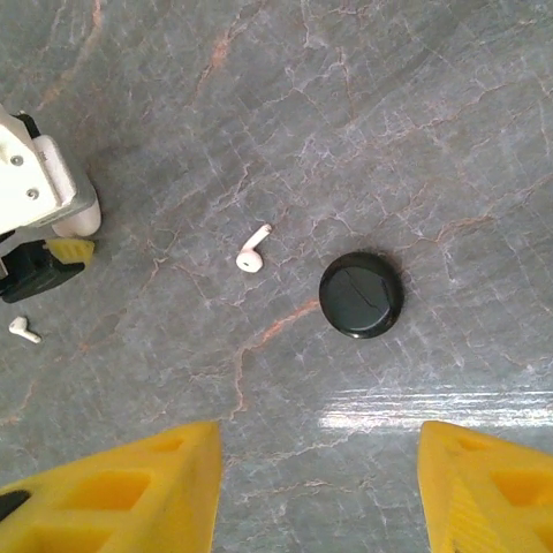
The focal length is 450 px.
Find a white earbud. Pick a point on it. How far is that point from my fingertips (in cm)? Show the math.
Where the fingertips would meet: pixel (319, 442), depth ≈ 9.3 cm
White earbud: pixel (248, 259), depth ≈ 28.6 cm
Forward = object depth - fingertip depth = 28.6 - 9.3 = 19.3 cm
Right of the fingertips ≈ -4.5 cm
Down from the fingertips ≈ -4.3 cm
Distance = √(forward² + right² + down²) = √(19.3² + (-4.5)² + (-4.3)²) = 20.3 cm
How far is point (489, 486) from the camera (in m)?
0.065
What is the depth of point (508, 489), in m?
0.071
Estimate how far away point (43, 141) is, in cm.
24.8
